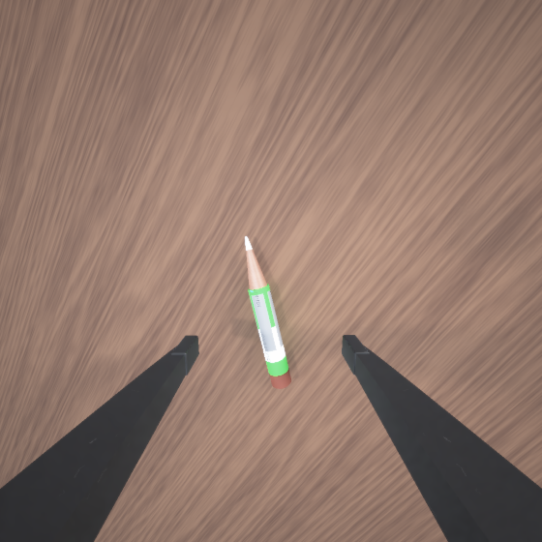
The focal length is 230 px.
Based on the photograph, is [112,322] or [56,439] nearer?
[112,322]

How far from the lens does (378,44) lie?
13.8 centimetres

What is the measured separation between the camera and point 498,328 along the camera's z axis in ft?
0.507

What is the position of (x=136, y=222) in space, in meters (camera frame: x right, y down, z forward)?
(-0.111, -0.040, 0.187)

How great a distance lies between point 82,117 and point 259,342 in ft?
0.747

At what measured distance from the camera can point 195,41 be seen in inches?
6.12

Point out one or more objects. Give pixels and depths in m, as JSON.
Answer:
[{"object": "marker", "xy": [266, 322], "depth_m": 0.166}]

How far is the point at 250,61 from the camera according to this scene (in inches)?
5.99

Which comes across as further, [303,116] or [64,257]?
[64,257]

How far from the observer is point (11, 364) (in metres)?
0.243

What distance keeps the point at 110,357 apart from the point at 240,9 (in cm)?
29.4

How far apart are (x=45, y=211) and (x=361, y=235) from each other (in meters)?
0.267

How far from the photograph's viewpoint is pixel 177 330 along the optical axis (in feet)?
0.653

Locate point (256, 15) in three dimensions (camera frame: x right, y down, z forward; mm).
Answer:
(-9, -165, 147)

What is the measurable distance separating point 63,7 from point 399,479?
449 mm

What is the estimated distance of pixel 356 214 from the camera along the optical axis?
0.157 meters

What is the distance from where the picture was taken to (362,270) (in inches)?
6.43

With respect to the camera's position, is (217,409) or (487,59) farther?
(217,409)
